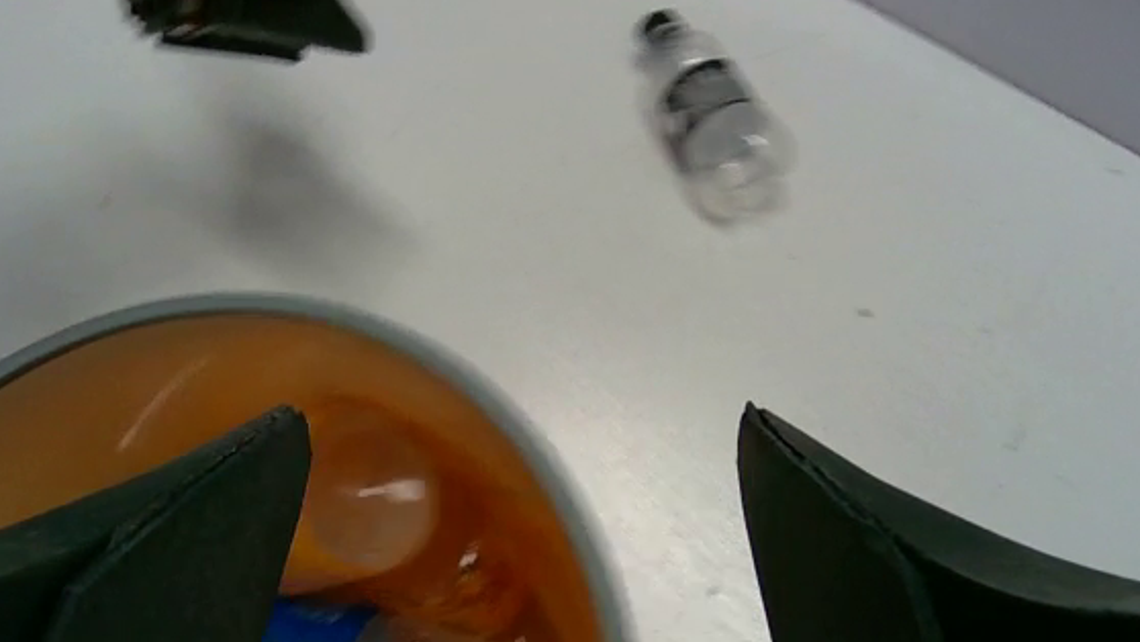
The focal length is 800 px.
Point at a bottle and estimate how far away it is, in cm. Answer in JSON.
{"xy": [730, 146], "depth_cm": 49.5}
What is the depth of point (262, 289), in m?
0.536
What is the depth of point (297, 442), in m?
0.142
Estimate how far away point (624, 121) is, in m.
0.572
